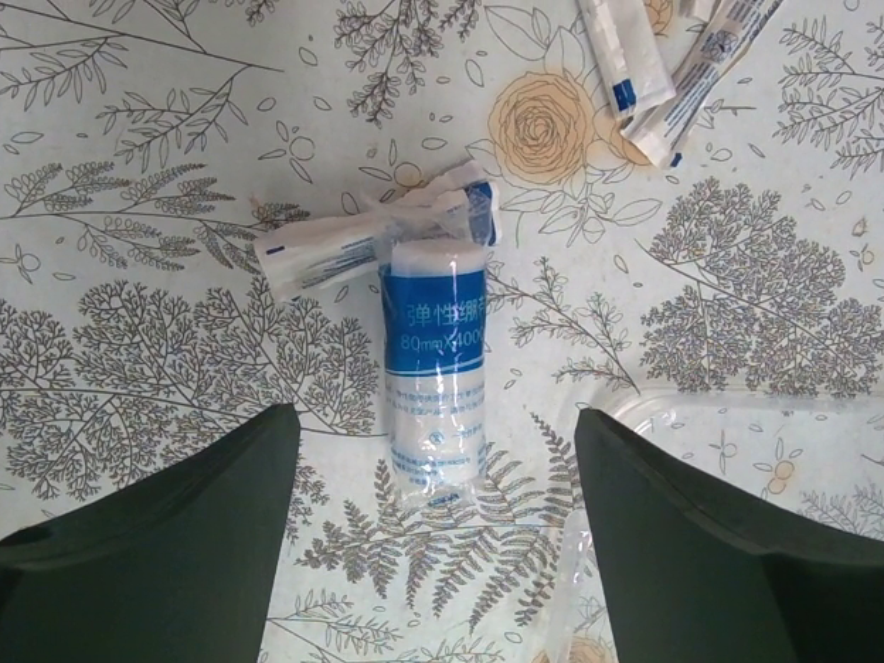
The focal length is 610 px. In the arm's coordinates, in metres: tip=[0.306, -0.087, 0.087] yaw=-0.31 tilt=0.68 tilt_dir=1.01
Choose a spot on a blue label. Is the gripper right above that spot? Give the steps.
Blue label: pixel (434, 305)
Spot straight below the gripper: (410, 368)
Error right in the image ≈ 0.007 m
Error up in the image ≈ 0.021 m
Image right, in the arm's axes = (cos(yaw), sin(yaw)) = (cos(-0.31), sin(-0.31)) = (0.952, -0.305)
Image up, in the arm's axes = (-sin(yaw), cos(yaw)) = (0.305, 0.952)
Move = error right × image right + error up × image up = 0.007 × (0.952, -0.305) + 0.021 × (0.305, 0.952) = (0.013, 0.018) m
Goal = tip + move = (0.306, -0.087) + (0.013, 0.018) = (0.319, -0.069) m
Distance to move = √(0.013² + 0.018²) = 0.022 m
Lined up (within 0.02 m)? 0.022 ≥ 0.02, so no
